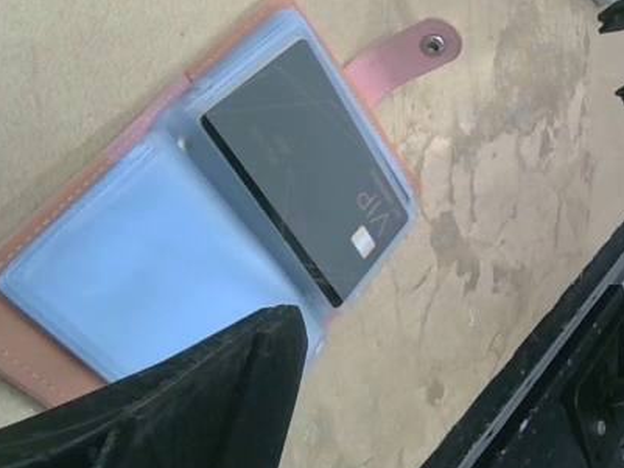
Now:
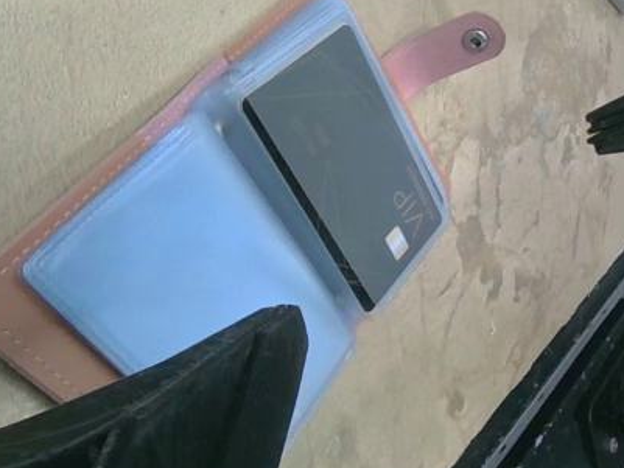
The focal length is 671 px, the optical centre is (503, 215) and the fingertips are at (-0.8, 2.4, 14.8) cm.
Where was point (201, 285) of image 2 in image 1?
[171, 289]
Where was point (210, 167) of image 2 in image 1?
[174, 179]
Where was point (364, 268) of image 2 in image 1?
[331, 266]
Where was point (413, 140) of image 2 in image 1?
[376, 144]
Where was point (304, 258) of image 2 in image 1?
[271, 259]
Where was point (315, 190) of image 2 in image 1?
[277, 196]
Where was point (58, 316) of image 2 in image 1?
[33, 323]
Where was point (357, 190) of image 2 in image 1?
[319, 194]
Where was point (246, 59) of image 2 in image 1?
[206, 77]
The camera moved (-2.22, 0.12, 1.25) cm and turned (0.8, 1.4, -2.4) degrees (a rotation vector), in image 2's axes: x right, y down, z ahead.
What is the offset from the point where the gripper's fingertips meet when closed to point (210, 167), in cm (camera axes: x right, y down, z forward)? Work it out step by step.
Match in image 1: (174, 179)
Lens distortion: small
Corrected for the turn = (174, 179) rotated by (-0.8, -1.4, 2.4) degrees = (155, 174)
Parallax in x = 155 - 210 = -55 px
Pixels from centre = 155 - 503 = -348 px
Depth = (focal length · move right - pixels from centre · move ahead) / parallax = (671 · (-2.22) - (-348) · 1.25) / (-55) = (-1489.62 - (-435)) / (-55) = -1054.62 / (-55) = 19.2 cm
Right of the camera = (x - centre x) · depth / focal length = (210 - 503) · 19.2 / 671 = -8.4 cm
Down from the camera = (y - centre y) · depth / focal length = (167 - 215) · 19.2 / 671 = -1.4 cm
From the fingertips = (right, down, depth) - fingertips = (-8.4, -1.4, 19.2) - (-0.8, 2.4, 14.8) = (-7.6, -3.8, 4.4) cm
Would closing now pinch that exact spot? no
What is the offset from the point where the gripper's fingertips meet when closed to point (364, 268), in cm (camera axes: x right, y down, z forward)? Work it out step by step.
Match in image 1: (331, 266)
Lens distortion: small
Corrected for the turn = (331, 266) rotated by (-0.8, -1.4, 2.4) degrees = (311, 268)
Parallax in x = 311 - 364 = -53 px
Pixels from centre = 311 - 503 = -192 px
Depth = (focal length · move right - pixels from centre · move ahead) / parallax = (671 · (-2.22) - (-192) · 1.25) / (-53) = (-1489.62 - (-240)) / (-53) = -1249.62 / (-53) = 23.6 cm
Right of the camera = (x - centre x) · depth / focal length = (364 - 503) · 23.6 / 671 = -4.9 cm
Down from the camera = (y - centre y) · depth / focal length = (268 - 215) · 23.6 / 671 = 1.9 cm
From the fingertips = (right, down, depth) - fingertips = (-4.9, 1.9, 23.6) - (-0.8, 2.4, 14.8) = (-4.1, -0.5, 8.8) cm
Would closing now pinch that exact spot? no
